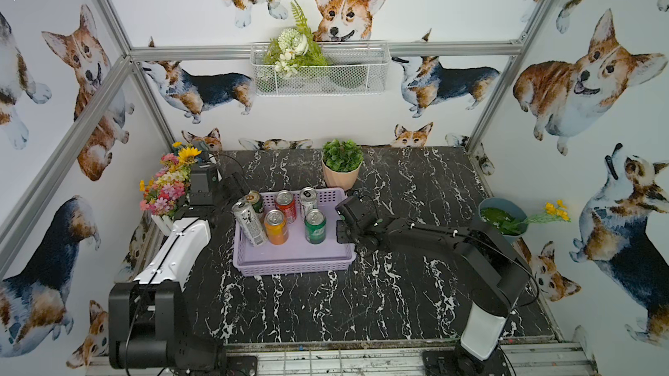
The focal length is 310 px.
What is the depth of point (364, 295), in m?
0.873
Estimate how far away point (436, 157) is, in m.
1.222
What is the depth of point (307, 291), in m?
0.884
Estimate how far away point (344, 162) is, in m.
1.019
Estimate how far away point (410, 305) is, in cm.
85.8
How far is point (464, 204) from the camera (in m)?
1.079
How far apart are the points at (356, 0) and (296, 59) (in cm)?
24.5
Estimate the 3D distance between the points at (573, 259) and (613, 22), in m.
0.574
